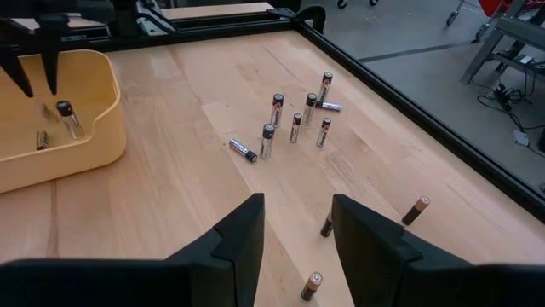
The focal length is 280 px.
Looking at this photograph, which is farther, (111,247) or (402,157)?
(402,157)

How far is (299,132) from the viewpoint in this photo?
0.398 metres

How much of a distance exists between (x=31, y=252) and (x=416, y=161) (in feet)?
1.453

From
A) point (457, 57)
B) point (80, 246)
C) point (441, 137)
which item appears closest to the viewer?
point (80, 246)

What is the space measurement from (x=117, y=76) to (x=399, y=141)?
0.453m

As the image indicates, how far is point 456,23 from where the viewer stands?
3391 mm

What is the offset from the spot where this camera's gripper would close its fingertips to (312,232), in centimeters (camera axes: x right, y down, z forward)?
(3.0, 6.3, 18.0)

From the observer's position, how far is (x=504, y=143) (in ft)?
5.994

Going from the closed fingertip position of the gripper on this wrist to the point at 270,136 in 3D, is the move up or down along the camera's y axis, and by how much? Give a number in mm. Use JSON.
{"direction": "up", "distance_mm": 39}

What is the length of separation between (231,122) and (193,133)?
0.182ft

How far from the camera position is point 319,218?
30.2 centimetres

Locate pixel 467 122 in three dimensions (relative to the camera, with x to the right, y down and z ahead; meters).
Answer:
(1.368, -0.223, 1.946)

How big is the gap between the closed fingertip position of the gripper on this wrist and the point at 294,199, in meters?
0.210

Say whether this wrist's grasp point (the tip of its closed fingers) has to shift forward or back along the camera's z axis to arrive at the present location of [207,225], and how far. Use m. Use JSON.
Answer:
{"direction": "forward", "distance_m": 0.172}

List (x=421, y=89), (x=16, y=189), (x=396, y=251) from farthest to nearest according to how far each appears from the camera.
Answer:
(x=421, y=89) → (x=16, y=189) → (x=396, y=251)

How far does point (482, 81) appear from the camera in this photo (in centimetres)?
240.6

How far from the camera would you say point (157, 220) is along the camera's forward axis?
27.9cm

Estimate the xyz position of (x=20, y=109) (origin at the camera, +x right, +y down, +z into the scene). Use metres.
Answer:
(-0.318, -0.055, 0.343)

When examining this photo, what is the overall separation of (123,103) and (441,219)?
0.446 metres

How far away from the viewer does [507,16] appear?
2119 millimetres

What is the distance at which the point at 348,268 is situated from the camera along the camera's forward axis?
0.089 metres

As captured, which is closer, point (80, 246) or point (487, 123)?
point (80, 246)

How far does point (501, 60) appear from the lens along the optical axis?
90.10 inches

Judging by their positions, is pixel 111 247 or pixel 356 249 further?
pixel 111 247

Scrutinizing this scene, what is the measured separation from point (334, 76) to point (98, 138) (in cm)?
40.1

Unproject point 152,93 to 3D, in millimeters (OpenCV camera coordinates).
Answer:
(-188, -93, 423)

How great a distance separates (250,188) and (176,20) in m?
0.439
